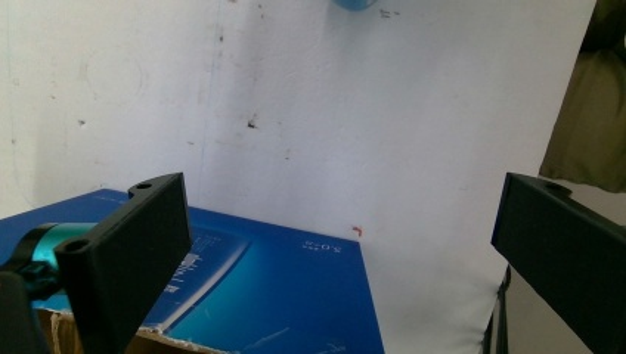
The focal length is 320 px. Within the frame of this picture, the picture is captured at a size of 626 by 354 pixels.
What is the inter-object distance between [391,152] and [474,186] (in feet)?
0.266

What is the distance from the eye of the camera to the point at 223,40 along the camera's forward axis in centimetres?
27.0

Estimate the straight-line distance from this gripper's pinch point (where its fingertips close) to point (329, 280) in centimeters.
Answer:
12.9

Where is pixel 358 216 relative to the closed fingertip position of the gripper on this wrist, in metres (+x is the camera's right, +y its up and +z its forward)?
(0.031, -0.034, 0.184)

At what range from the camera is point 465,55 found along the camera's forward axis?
0.266 m

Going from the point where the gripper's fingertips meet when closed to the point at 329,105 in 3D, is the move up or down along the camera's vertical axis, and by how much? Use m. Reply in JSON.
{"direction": "up", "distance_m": 0.064}

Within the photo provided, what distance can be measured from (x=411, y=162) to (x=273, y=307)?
0.174 meters

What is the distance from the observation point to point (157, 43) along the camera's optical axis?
0.272m

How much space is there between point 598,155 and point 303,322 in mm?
421

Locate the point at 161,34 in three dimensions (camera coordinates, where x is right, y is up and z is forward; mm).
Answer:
(-129, 121, 271)

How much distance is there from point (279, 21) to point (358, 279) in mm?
215

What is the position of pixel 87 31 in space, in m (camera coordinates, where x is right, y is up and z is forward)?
(-0.193, 0.125, 0.273)

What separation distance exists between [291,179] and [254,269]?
0.099m

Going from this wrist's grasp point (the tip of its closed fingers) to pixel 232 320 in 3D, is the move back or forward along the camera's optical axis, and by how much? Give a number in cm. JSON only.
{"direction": "forward", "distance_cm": 5.0}

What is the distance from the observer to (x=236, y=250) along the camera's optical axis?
0.237m

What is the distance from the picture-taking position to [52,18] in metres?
0.272

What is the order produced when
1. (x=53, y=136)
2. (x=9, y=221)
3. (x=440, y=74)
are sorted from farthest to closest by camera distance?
(x=53, y=136), (x=440, y=74), (x=9, y=221)

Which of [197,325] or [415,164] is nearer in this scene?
[197,325]

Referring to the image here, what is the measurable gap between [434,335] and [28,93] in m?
0.442

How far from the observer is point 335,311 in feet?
0.614

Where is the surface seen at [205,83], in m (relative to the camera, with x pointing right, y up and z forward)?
(-0.093, 0.081, 0.277)

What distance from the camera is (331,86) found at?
0.900 ft

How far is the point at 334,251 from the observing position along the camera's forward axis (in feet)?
0.875

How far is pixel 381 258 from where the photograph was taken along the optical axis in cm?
30.2

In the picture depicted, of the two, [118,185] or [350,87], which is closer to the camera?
[350,87]

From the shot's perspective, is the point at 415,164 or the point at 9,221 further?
the point at 415,164

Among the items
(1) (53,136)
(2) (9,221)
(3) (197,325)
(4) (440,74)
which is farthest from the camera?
(1) (53,136)
